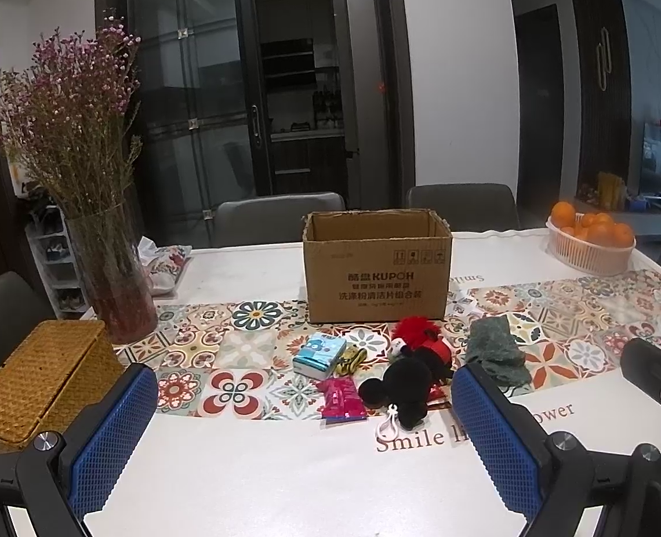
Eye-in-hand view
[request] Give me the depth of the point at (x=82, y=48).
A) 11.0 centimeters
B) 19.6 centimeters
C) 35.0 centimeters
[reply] C
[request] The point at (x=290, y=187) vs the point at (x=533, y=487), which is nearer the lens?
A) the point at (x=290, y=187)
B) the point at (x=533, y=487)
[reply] B
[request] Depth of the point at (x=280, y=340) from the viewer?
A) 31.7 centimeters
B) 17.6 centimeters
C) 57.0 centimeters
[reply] C
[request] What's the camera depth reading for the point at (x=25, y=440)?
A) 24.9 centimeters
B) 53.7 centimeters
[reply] A
